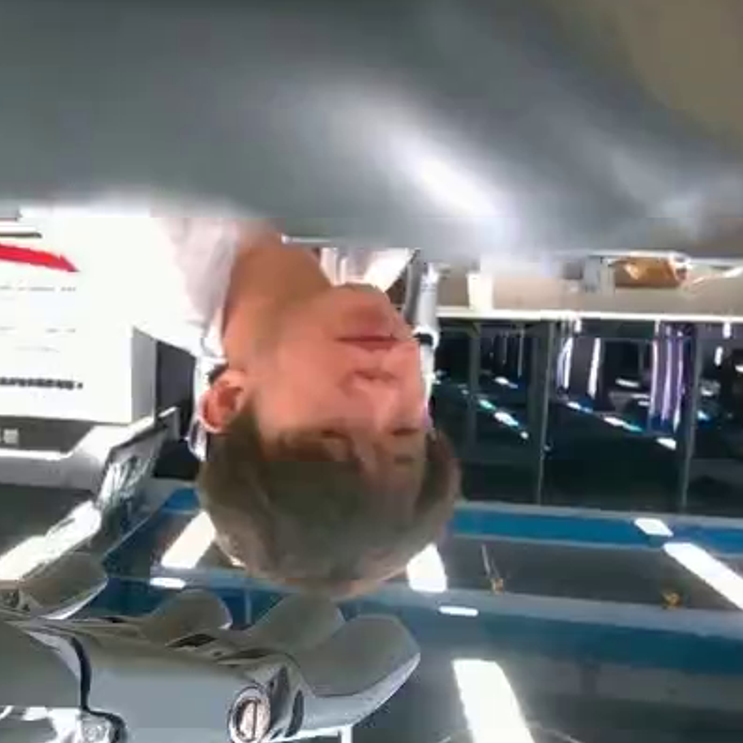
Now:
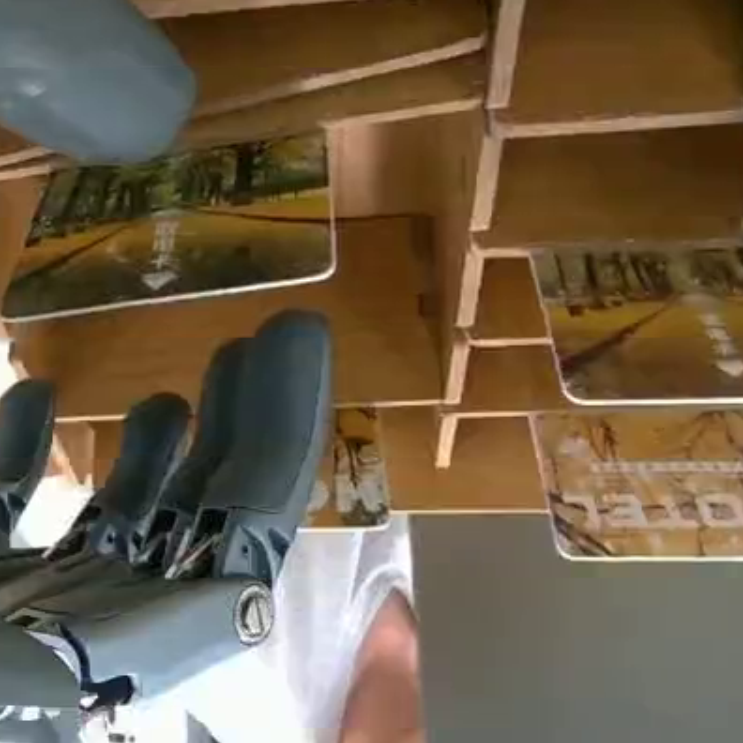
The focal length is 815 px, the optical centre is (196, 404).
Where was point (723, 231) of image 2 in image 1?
out of view
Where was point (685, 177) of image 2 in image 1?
out of view
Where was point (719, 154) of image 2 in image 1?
out of view
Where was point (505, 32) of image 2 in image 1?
out of view
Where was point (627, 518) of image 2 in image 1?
out of view
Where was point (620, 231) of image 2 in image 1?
out of view
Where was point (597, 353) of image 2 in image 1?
out of view
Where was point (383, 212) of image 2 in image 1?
out of view
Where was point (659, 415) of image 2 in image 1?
out of view
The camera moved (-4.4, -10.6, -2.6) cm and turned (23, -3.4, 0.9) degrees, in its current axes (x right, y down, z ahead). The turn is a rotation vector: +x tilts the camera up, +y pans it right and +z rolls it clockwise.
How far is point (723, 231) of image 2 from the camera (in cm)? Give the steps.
Same point in image 1: out of view, so can't triangulate
Depth ≈ 15.3 cm
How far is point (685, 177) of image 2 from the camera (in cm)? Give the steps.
Same point in image 1: out of view, so can't triangulate
Depth ≈ 16.0 cm
